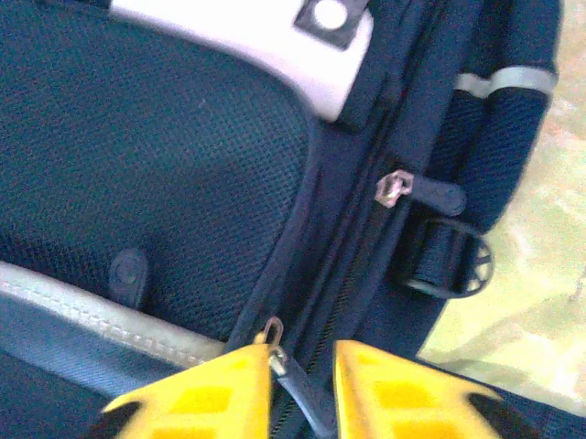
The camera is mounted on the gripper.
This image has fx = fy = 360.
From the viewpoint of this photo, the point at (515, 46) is 6.5in away.
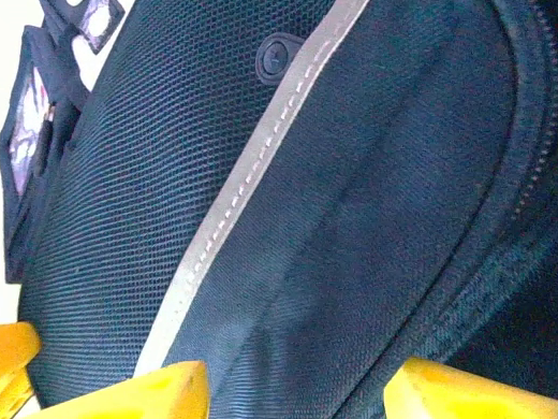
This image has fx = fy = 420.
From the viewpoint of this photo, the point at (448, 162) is 3.2in away.
